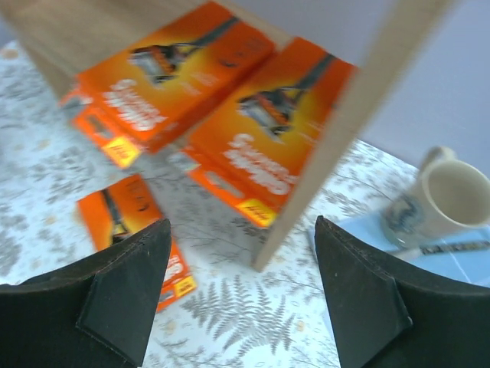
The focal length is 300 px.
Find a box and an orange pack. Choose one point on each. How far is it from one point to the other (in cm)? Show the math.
Box: at (147, 93), depth ≈ 27.0 cm
Orange pack: at (247, 153), depth ≈ 25.1 cm
Offset in the image plane ≈ 10.6 cm
Depth offset = 27.0 - 25.1 = 1.9 cm
Distance = √(offset in the image plane² + depth offset²) = √(10.6² + 1.9²) = 10.8 cm
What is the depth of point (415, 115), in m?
0.477
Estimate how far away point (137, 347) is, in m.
0.103
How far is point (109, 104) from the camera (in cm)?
26.2
